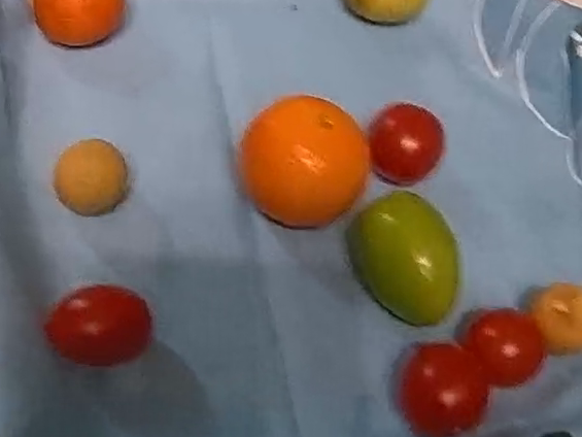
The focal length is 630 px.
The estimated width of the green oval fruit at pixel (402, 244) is 3.4 centimetres.
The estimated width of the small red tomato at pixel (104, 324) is 3.2 centimetres.
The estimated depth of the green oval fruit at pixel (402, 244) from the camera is 20.0 centimetres.
